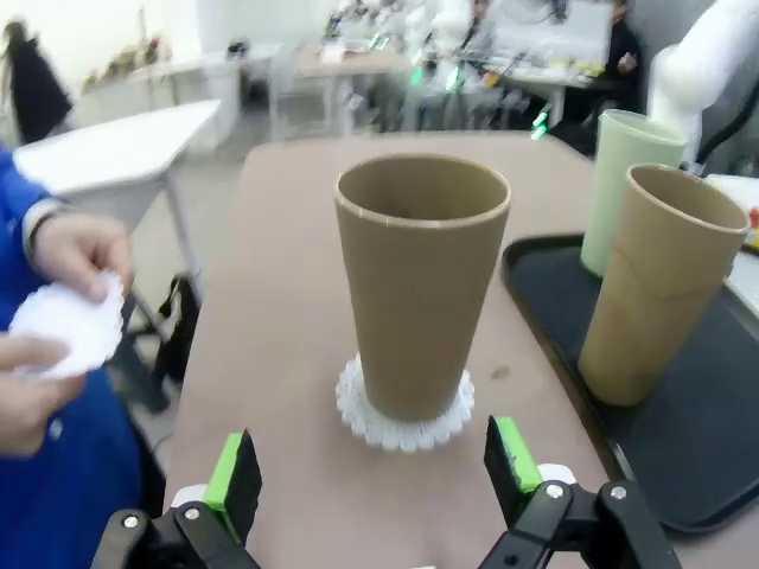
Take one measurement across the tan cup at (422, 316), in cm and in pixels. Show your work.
True size ≈ 16.1 cm
Edge pixels: (422, 155), (422, 419)
Size in the image = 419 - 155 = 264 px
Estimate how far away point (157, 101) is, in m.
3.162
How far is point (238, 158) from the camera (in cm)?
329.1
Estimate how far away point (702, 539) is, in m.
0.182
